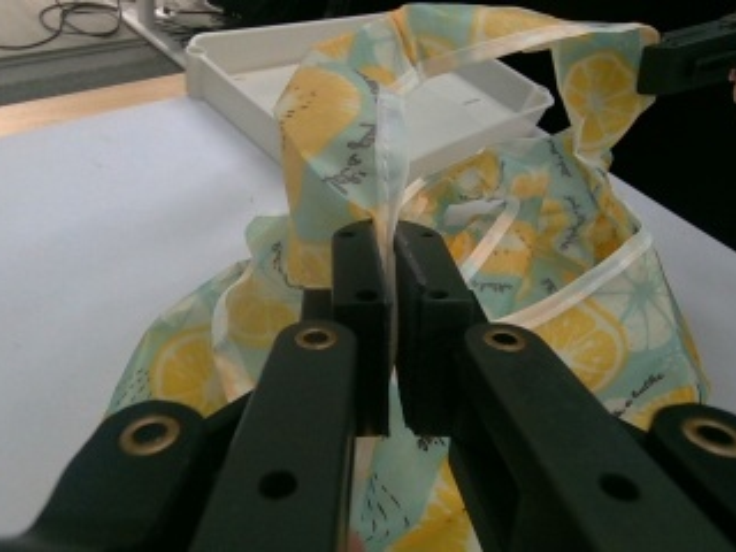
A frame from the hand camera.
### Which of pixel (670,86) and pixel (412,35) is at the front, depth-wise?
pixel (412,35)

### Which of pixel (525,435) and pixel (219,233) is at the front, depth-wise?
pixel (525,435)

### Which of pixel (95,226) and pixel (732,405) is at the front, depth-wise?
pixel (95,226)

